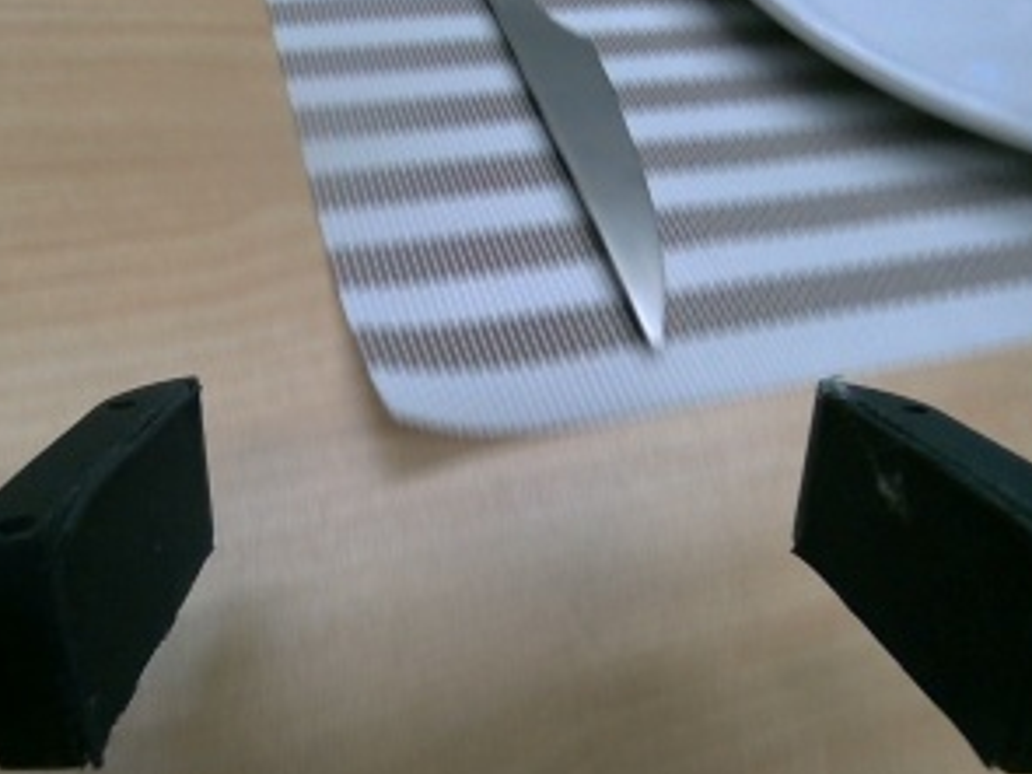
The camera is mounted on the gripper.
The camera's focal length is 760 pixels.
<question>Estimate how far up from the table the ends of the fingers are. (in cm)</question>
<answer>1.8cm.</answer>
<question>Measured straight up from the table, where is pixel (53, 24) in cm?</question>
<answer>0.0cm.</answer>
